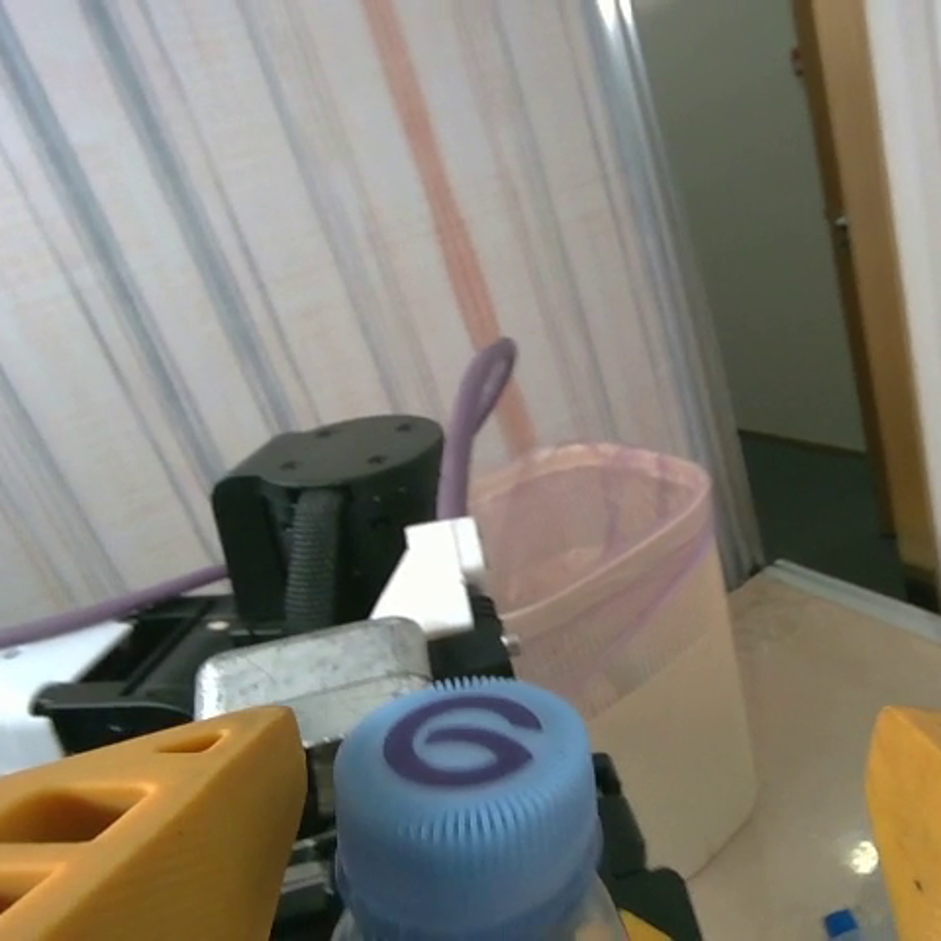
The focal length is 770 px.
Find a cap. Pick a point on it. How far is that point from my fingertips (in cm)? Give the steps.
Where the fingertips would meet: at (585, 744), depth: about 9.4 cm
Cap: at (463, 755), depth: about 9.2 cm
Forward = object depth - fingertip depth = 9.2 - 9.4 = -0.2 cm
Right of the fingertips: about -1.5 cm
Down from the fingertips: about 0.1 cm
Total distance = sqrt(forward^2 + right^2 + down^2) = sqrt((-0.2)^2 + (-1.5)^2 + 0.1^2) = 1.5 cm
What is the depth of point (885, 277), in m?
0.771
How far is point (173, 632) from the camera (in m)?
0.284
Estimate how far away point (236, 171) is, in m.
0.669
